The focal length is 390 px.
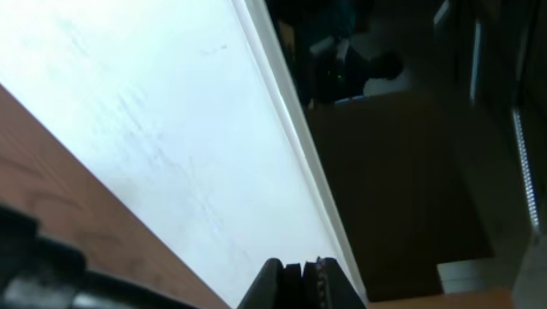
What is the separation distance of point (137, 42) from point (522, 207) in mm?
3579

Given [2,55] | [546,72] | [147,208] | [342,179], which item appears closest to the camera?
[2,55]

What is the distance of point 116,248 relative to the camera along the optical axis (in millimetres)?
714

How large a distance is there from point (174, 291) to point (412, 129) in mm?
1004

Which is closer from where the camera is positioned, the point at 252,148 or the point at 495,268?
the point at 252,148

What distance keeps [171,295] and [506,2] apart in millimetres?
2998

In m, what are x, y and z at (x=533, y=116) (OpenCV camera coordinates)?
(2.067, -0.299, 2.877)

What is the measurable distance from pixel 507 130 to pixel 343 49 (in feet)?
5.76

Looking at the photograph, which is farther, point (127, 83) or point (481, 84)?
point (481, 84)

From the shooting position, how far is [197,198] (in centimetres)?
73.1

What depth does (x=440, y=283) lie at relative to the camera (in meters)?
1.03

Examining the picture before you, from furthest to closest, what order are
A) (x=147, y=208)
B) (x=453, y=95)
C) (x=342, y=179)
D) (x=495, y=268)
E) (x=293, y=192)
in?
(x=453, y=95) → (x=342, y=179) → (x=495, y=268) → (x=147, y=208) → (x=293, y=192)

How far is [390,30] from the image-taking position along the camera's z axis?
2.95 m

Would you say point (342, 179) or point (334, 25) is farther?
point (334, 25)

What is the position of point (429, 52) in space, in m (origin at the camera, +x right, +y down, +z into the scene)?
(1.301, -0.845, 3.076)

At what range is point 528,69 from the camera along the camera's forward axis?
2.74 m

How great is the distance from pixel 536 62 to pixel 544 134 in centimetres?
59.1

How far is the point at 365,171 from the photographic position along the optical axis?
1355 mm

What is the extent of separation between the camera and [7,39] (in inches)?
19.52

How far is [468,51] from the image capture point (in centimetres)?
304.9

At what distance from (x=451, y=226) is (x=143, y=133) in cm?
92.7

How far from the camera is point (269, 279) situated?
8.0cm

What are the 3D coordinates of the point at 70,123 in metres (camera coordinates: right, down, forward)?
(-0.306, -0.047, 0.601)
